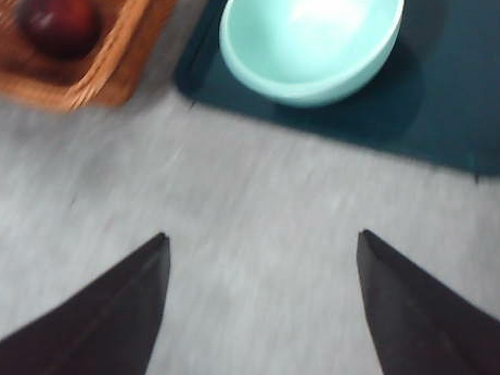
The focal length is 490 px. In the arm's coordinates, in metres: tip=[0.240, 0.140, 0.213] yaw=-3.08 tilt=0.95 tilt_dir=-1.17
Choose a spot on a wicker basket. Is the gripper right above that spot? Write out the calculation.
Wicker basket: pixel (129, 33)
Where the gripper would land: (401, 336)
Gap right in the picture ≈ -0.164 m
Gap up in the picture ≈ 0.213 m
Picture right, in the arm's axes = (cos(yaw), sin(yaw)) = (cos(-3.08), sin(-3.08)) = (-0.998, -0.062)
Picture up, in the arm's axes = (-sin(yaw), cos(yaw)) = (0.062, -0.998)
Move = gap right × picture right + gap up × picture up = -0.164 × (-0.998, -0.062) + 0.213 × (0.062, -0.998) = (0.177, -0.202) m
New position = tip + move = (0.240, 0.140) + (0.177, -0.202) = (0.417, -0.062) m
Distance to move = √(0.177² + (-0.202)²) = 0.269 m
Lined up (within 0.02 m)? 0.269 ≥ 0.02, so no
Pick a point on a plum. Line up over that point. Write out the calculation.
Plum: pixel (61, 22)
Where the gripper would land: (401, 336)
Gap right in the picture ≈ -0.242 m
Gap up in the picture ≈ 0.249 m
Picture right, in the arm's axes = (cos(yaw), sin(yaw)) = (cos(-3.08), sin(-3.08)) = (-0.998, -0.062)
Picture up, in the arm's axes = (-sin(yaw), cos(yaw)) = (0.062, -0.998)
Move = gap right × picture right + gap up × picture up = -0.242 × (-0.998, -0.062) + 0.249 × (0.062, -0.998) = (0.257, -0.233) m
New position = tip + move = (0.240, 0.140) + (0.257, -0.233) = (0.497, -0.093) m
Distance to move = √(0.257² + (-0.233)²) = 0.347 m
Already lined up (within 0.02 m)? 0.347 ≥ 0.02, so no
